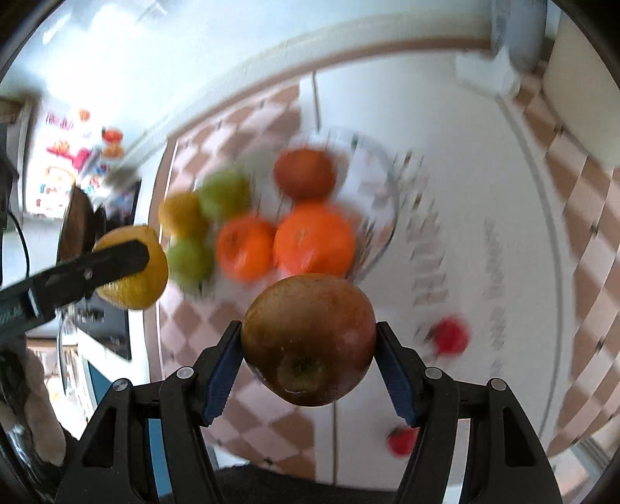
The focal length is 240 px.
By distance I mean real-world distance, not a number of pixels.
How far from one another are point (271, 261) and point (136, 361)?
1.271 feet

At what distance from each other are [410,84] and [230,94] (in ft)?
0.946

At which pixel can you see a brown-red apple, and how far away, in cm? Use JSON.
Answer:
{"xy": [308, 339], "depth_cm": 8.4}

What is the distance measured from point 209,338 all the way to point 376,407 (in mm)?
208

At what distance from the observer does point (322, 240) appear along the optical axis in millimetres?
166

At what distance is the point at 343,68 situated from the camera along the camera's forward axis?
0.810 ft

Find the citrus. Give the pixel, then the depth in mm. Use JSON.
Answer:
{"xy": [139, 287], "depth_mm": 113}

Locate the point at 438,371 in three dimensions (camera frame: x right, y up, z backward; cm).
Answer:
(4.7, -3.9, -7.1)

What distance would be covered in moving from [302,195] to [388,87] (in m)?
0.187

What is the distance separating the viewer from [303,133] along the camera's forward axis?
0.254m

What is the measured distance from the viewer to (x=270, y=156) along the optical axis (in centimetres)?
26.9

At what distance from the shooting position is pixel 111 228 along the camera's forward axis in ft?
1.358

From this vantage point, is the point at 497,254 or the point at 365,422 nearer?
the point at 497,254

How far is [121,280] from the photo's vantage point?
0.346 feet

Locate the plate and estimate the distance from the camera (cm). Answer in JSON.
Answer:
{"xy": [382, 186], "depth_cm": 18.8}

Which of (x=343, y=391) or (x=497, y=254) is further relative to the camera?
(x=497, y=254)

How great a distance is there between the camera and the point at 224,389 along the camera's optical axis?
0.255 ft

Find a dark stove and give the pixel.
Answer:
[97, 217]

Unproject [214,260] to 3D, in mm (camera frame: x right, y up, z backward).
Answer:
(-111, 4, -270)

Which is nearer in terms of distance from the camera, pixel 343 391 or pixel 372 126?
pixel 343 391

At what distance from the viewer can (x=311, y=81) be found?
26.4 centimetres
